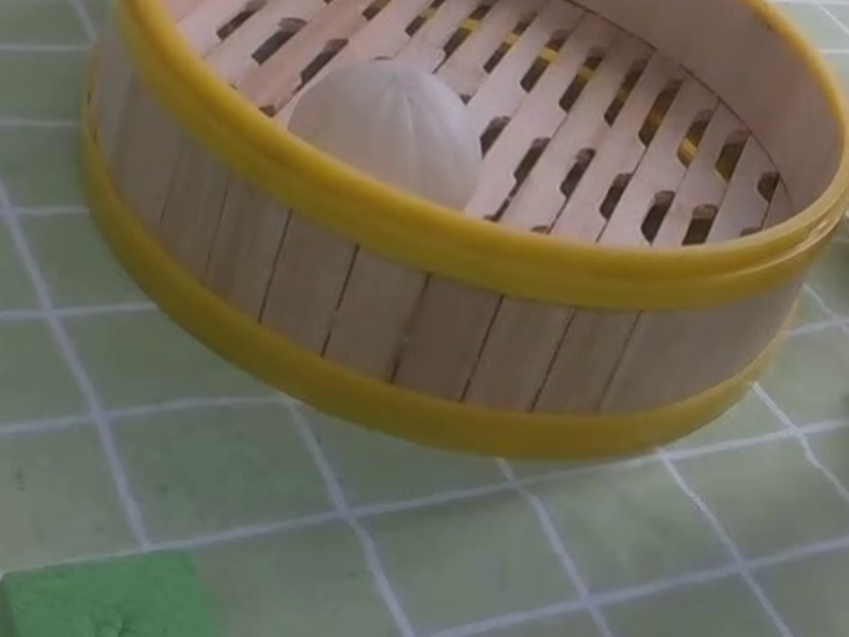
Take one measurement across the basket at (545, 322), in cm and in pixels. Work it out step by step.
True size ≈ 18.9 cm
Opposite edges: (106, 33), (809, 267)
Size in pixels = √((809 − 106)² + (267 − 33)²) = 741 px
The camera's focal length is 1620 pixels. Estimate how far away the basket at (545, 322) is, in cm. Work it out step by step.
Depth = focal length × true size ÷ size in pixels = 1620 × 18.9 ÷ 741 = 41.3 cm
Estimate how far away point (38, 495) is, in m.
0.348
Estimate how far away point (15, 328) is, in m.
0.387
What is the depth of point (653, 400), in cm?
41.6
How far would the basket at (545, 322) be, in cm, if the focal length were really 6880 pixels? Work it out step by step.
Depth = focal length × true size ÷ size in pixels = 6880 × 18.9 ÷ 741 = 175.5 cm
